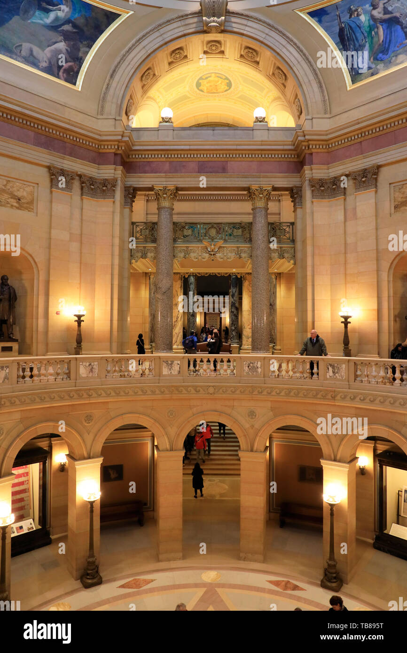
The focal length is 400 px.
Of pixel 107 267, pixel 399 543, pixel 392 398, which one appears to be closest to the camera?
pixel 392 398

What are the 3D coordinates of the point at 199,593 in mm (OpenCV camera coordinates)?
(-112, 7468, 11258)

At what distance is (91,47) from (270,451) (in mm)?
17683

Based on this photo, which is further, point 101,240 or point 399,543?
point 101,240

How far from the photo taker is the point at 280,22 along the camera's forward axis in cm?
1630

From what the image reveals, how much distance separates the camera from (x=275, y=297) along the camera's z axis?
23.1 metres

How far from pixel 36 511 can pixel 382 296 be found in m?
14.7

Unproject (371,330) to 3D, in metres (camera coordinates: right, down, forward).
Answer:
(6.23, 0.15, 14.88)

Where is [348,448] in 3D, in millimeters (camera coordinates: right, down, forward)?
(4409, 3723, 12227)

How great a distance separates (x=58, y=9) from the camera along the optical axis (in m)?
15.0

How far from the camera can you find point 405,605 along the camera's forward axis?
36.0 ft

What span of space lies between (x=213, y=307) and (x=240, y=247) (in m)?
17.7

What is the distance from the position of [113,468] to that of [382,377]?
10.8 metres

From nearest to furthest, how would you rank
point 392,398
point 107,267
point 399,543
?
point 392,398
point 399,543
point 107,267

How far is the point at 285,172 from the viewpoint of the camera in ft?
56.1

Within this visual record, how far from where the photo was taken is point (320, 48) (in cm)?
1605

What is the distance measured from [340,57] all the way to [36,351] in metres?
16.2

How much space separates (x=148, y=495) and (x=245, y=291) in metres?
12.6

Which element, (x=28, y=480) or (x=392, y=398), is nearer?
(x=392, y=398)

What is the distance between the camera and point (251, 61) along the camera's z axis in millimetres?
18062

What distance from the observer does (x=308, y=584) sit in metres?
11.9

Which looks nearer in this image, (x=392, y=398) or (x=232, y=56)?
(x=392, y=398)

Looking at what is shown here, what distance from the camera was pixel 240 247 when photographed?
17.4m
